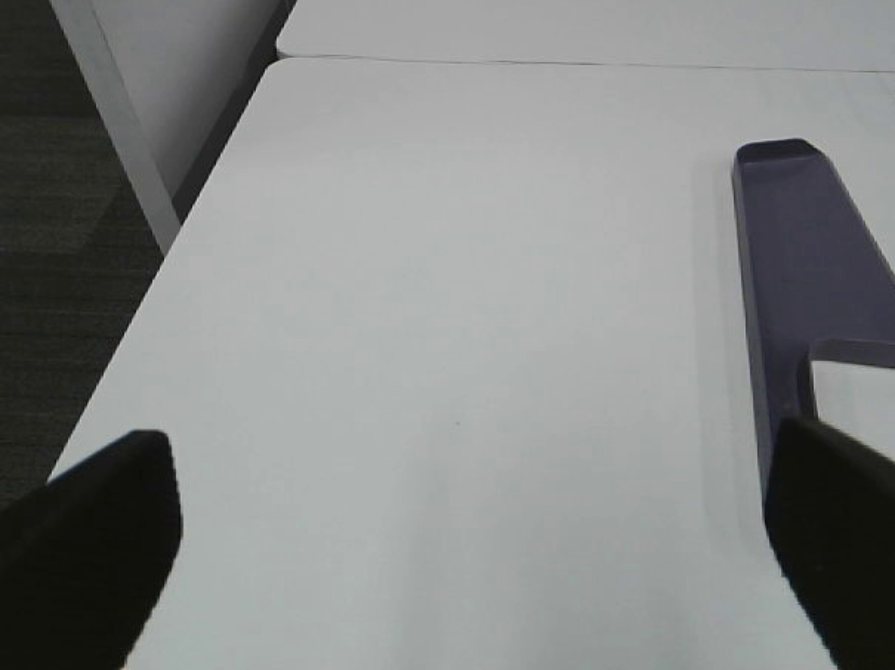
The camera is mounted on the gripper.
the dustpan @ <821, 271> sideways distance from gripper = 9.3in right.
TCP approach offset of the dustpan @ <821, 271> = 13.9in.
